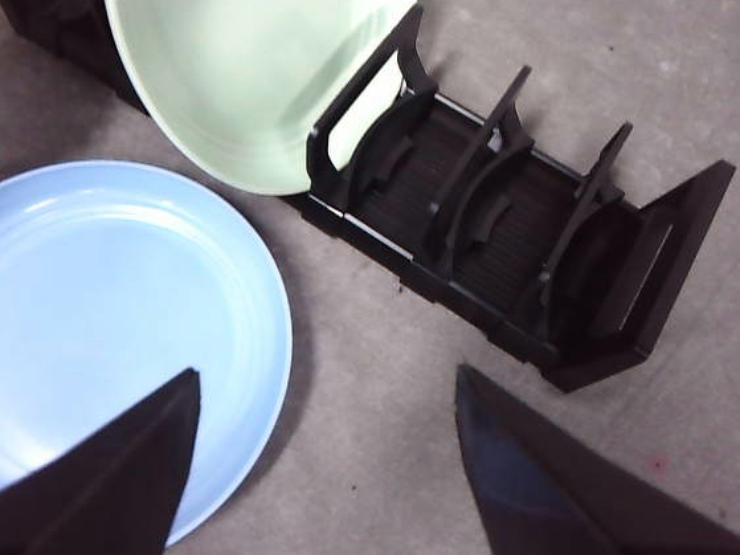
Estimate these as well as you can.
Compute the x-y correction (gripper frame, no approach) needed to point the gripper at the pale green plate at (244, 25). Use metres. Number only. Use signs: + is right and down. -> (-0.043, -0.065)
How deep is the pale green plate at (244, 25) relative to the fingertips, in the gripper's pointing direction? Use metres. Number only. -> 0.224
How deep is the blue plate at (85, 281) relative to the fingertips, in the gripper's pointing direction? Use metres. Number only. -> 0.186
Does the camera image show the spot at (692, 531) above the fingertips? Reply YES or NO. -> NO
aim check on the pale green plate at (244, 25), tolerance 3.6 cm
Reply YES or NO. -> NO
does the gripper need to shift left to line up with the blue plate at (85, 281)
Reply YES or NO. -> YES
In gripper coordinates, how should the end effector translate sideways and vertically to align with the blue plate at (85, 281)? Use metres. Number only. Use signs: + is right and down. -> (-0.129, 0.062)
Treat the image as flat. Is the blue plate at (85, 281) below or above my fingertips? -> above
